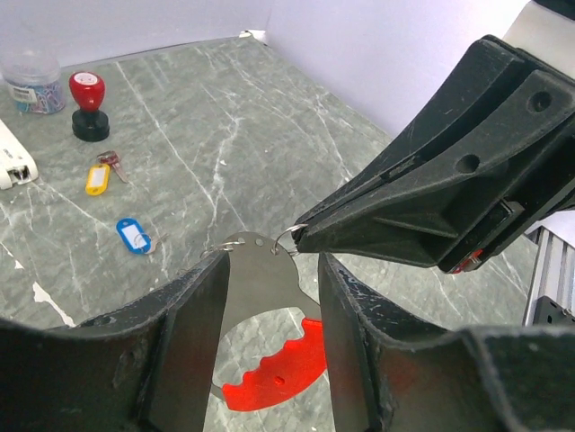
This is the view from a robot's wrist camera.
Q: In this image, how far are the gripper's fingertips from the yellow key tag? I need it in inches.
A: 12.8 in.
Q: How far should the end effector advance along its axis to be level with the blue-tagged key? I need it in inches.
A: 5.2 in.
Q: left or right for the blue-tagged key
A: Left.
